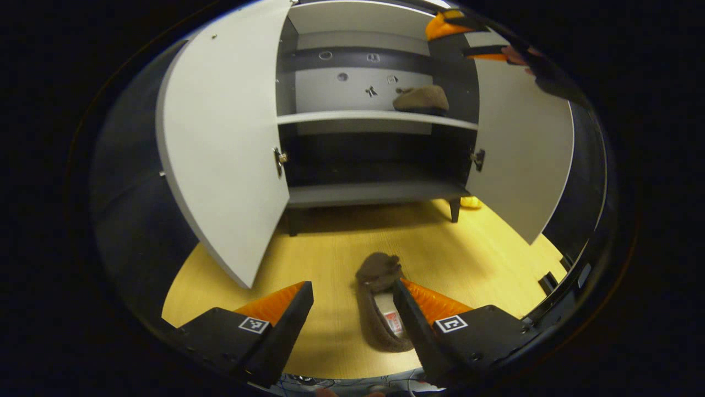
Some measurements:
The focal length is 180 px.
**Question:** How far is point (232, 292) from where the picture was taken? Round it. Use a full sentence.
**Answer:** The camera sees point (232, 292) at a depth of 27 centimeters.

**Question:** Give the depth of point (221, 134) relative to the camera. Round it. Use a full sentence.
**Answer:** The distance between the lens and point (221, 134) is 14 centimeters.

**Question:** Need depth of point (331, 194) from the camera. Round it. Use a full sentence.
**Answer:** The estimated depth of point (331, 194) from the camera is 39 centimeters.

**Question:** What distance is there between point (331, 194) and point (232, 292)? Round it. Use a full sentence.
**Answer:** The distance of point (331, 194) from point (232, 292) is about 35 centimeters.

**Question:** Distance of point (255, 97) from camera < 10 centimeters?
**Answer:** no

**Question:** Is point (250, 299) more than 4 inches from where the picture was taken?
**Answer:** yes

